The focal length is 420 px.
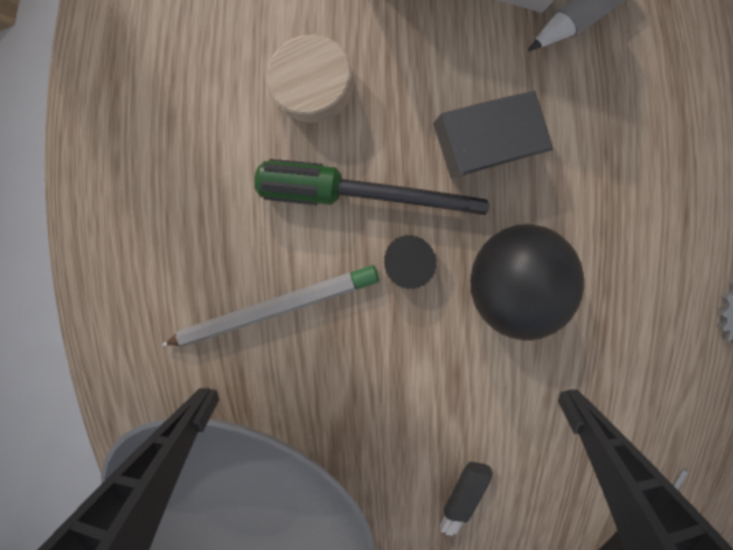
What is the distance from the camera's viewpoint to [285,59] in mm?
181

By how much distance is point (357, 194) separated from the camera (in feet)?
0.665

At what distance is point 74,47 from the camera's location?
0.200m

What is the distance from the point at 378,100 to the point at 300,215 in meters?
0.073

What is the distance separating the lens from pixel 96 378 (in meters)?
0.240

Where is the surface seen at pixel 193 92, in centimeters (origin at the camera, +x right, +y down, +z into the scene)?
(-9.8, -10.2, 20.7)

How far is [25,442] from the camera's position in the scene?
1216 mm

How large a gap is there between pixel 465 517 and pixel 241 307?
194mm

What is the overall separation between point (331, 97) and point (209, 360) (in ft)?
0.530

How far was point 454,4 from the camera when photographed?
0.195 metres

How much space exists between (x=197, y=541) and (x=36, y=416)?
150.8 cm

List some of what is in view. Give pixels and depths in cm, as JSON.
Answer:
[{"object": "marker", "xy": [588, 7], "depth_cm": 17.5}, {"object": "pencil", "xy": [276, 307], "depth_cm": 21.8}, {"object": "block", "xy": [492, 133], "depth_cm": 17.9}, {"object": "cap", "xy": [409, 262], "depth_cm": 20.8}, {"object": "plug", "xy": [465, 495], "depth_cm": 23.3}, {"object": "ball", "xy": [527, 282], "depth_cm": 16.7}]

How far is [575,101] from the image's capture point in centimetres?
20.3

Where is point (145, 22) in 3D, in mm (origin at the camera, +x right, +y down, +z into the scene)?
(-135, -152, 198)

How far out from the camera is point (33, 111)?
989 mm
